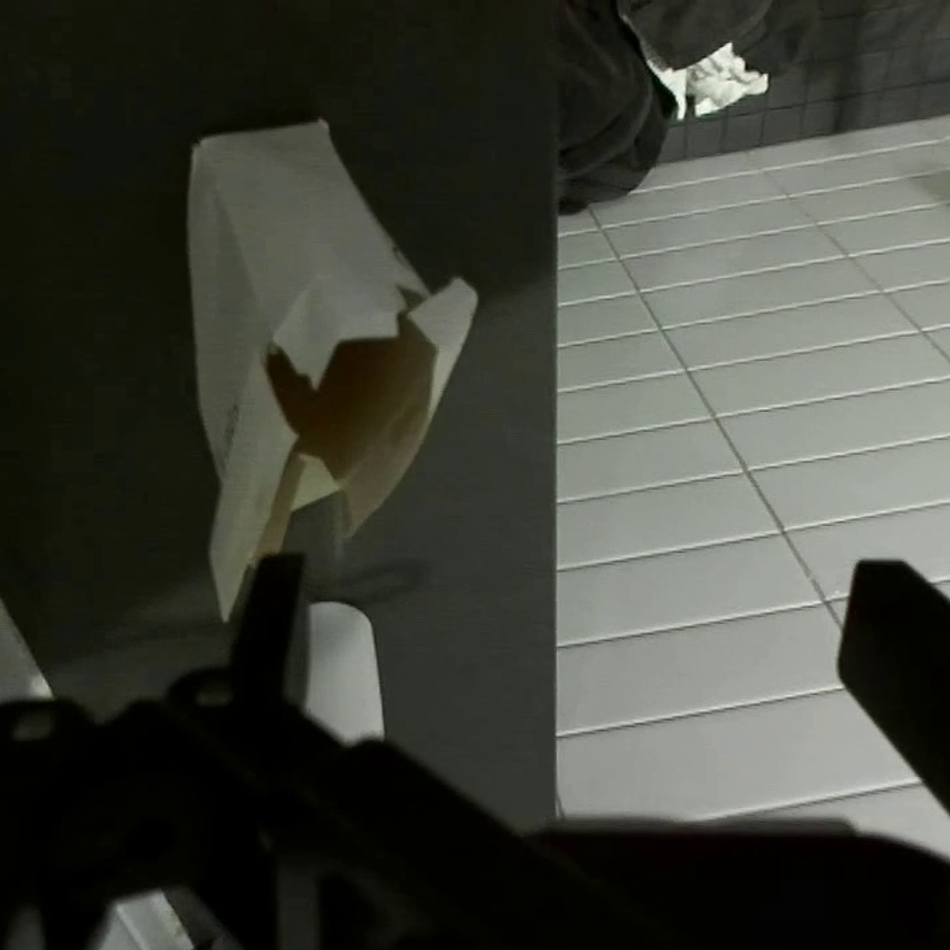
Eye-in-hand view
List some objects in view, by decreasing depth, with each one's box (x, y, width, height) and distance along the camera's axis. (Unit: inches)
crumpled white paper: [647, 43, 122, 74], 45.9 in
black cloth: [557, 0, 262, 213], 45.1 in
torn paper bag: [188, 122, 288, 495], 7.0 in

